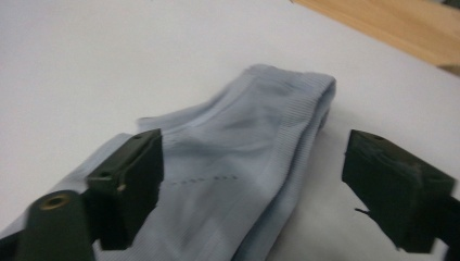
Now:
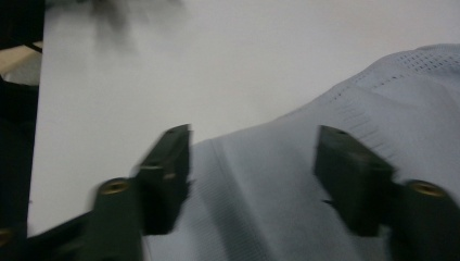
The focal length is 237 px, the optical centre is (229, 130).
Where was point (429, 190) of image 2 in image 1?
on the gripper
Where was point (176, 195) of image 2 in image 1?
on the gripper
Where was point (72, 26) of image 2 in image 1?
out of view
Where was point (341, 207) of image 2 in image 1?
on the gripper
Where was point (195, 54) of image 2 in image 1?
out of view
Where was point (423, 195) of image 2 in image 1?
on the gripper
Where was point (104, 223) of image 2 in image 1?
on the gripper
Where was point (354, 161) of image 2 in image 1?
on the gripper
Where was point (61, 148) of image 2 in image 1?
out of view
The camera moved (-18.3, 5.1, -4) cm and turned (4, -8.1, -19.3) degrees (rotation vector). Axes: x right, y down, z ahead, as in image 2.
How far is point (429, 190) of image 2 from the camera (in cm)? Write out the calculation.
Same point in image 1: it moves with the camera, so can't triangulate
Estimated depth ~ 6.1 cm
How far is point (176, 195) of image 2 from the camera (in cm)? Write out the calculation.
Same point in image 1: it moves with the camera, so can't triangulate
Estimated depth ~ 7.9 cm
